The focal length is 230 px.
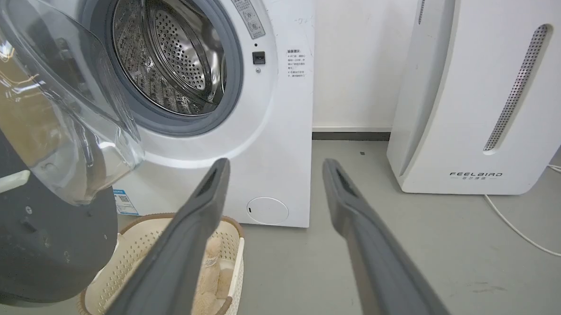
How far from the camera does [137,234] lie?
547 millimetres

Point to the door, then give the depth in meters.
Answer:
(26,230), 0.167 meters

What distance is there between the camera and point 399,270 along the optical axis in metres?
0.065

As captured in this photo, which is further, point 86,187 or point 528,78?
point 528,78

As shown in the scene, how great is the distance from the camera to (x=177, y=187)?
0.615 m

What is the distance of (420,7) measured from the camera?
0.585 meters

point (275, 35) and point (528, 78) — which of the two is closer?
point (275, 35)

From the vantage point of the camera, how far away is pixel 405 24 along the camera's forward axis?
2.530 ft

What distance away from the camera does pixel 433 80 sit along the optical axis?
1.883 feet

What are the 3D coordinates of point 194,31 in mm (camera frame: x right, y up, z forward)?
(-286, 420, 746)

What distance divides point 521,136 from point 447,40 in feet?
1.085

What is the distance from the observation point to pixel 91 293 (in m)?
0.417

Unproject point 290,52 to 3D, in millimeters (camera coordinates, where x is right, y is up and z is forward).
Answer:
(16, 177, 387)

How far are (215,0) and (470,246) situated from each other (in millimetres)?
818

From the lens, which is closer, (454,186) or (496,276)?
(496,276)

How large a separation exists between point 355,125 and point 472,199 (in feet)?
1.559

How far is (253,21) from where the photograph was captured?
1.249 feet

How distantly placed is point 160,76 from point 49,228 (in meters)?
0.727
